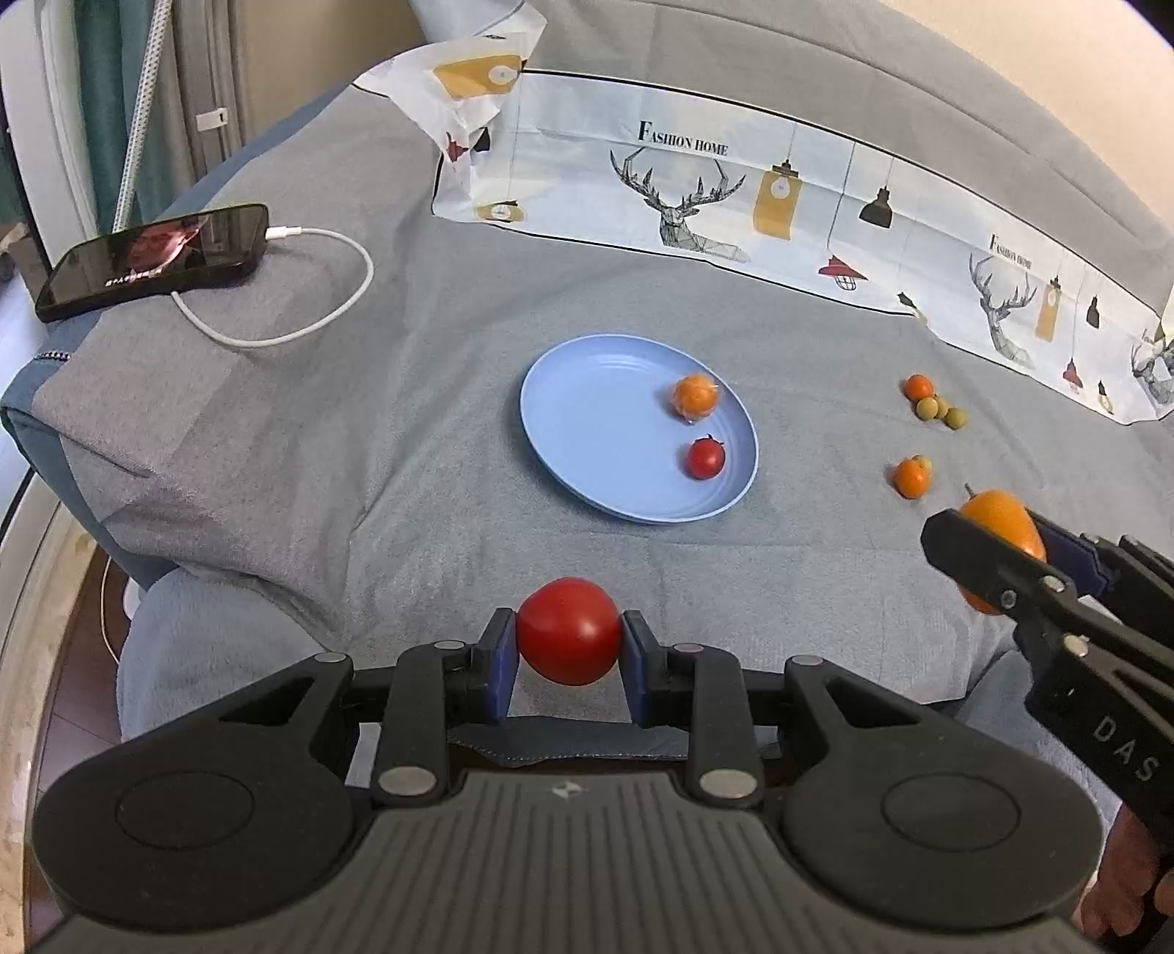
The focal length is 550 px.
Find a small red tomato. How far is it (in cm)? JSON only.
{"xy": [706, 457], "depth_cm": 41.8}
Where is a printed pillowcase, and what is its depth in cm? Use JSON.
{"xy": [771, 199], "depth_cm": 67.1}
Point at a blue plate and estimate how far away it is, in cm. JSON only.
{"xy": [588, 412], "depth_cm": 44.3}
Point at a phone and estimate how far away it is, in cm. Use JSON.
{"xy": [155, 257], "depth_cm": 23.2}
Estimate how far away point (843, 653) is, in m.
0.36
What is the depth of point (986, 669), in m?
0.36
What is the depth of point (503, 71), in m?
0.53
